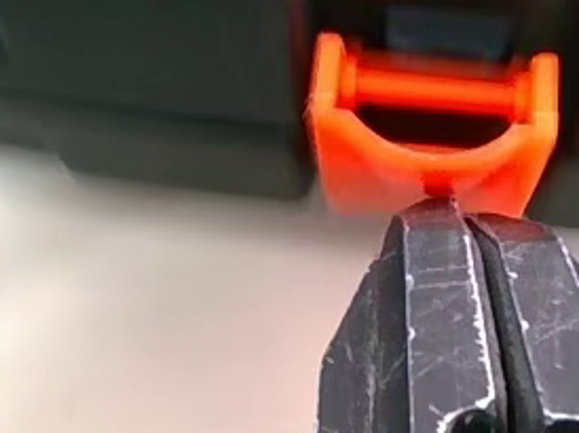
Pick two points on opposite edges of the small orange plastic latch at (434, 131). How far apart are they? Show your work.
Physical size: about 2.6 cm
Endpoints: (308, 119), (554, 144)
Size in the image = sqrt((554 - 308)^2 + (144 - 119)^2) = 247 px
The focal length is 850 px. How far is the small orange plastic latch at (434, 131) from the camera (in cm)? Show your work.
Depth = focal length * physical size / size in the image = 850 * 2.6 / 247 = 8.9 cm
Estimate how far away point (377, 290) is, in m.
0.075
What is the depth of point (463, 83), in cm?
8.9
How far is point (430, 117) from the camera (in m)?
0.093
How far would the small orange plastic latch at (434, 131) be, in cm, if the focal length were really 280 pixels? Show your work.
Depth = focal length * physical size / size in the image = 280 * 2.6 / 247 = 2.9 cm
